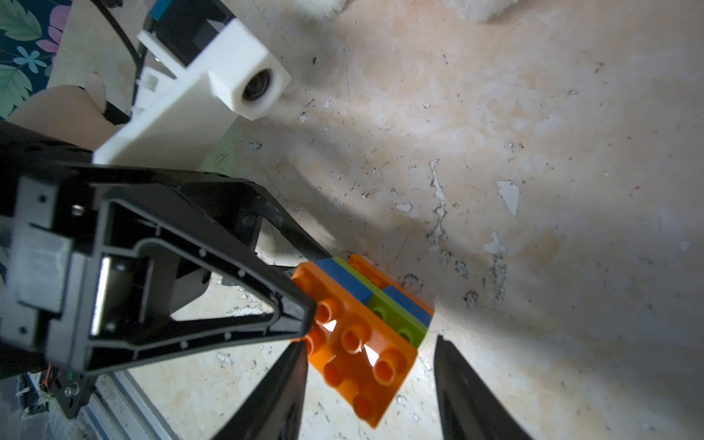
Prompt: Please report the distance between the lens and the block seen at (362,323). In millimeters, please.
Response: I'd say 98mm.

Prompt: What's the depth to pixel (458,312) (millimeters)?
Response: Around 151mm.

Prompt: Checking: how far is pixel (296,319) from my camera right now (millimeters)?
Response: About 93mm.

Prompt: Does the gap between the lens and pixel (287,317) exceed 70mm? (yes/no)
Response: yes

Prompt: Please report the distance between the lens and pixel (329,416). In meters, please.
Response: 0.176m.

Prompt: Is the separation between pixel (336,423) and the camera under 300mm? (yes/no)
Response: yes

